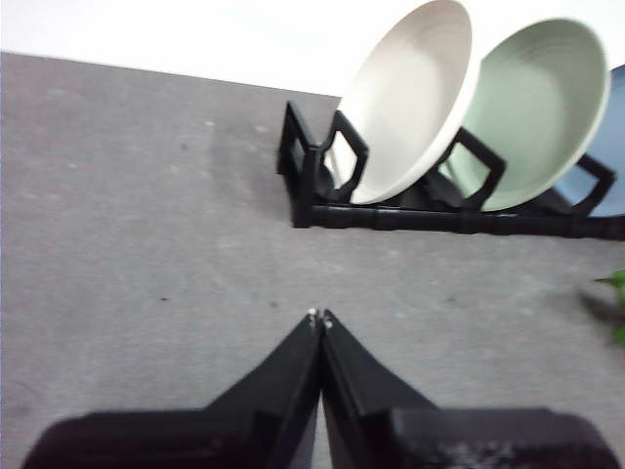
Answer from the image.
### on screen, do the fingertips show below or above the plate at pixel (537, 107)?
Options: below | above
below

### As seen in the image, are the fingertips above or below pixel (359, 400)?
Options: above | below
above

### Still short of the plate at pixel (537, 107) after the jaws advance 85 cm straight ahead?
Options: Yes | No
No

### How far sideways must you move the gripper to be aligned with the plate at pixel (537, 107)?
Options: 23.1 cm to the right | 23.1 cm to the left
23.1 cm to the right

